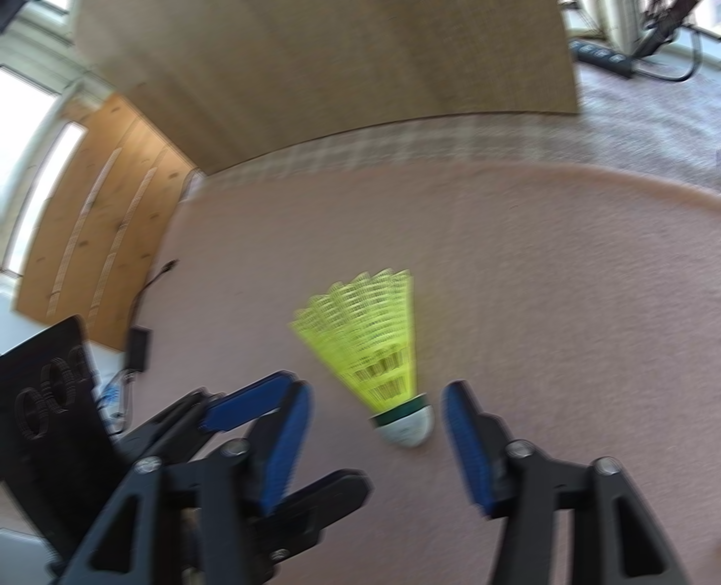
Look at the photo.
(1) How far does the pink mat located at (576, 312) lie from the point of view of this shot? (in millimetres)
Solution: Somewhere near 120 mm.
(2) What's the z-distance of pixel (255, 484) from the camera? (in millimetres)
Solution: Pixel (255, 484) sits about 64 mm away.
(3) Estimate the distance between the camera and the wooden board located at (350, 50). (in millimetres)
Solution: Maybe 184 mm.
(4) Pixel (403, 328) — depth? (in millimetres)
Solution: Its depth is about 140 mm.
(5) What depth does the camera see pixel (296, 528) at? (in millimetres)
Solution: That's 73 mm.
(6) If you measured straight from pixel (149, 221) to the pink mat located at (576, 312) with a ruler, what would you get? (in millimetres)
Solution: My estimate is 640 mm.
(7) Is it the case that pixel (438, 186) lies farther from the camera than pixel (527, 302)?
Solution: yep
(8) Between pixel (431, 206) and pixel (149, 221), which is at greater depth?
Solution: Pixel (149, 221) is farther.
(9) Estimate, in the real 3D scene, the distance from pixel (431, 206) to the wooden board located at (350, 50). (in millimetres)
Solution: I'd say 141 mm.
